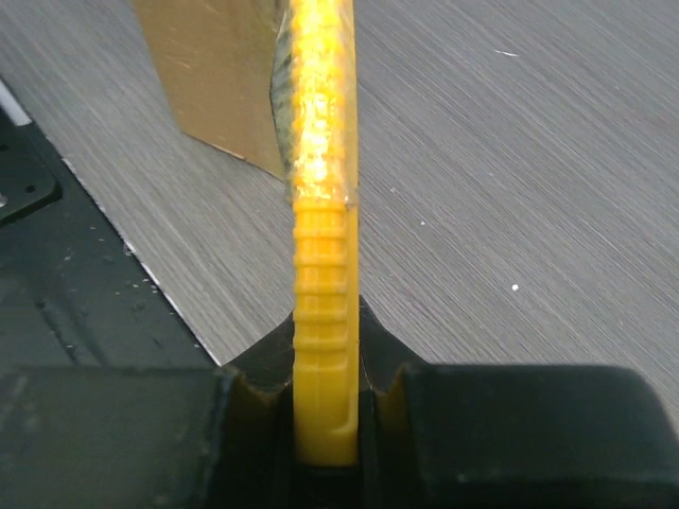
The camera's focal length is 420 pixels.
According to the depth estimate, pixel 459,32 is 398 mm from the camera.
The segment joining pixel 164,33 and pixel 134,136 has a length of 103 mm.
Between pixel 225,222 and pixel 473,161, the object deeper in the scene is pixel 473,161.
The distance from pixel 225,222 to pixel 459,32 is 295 mm.
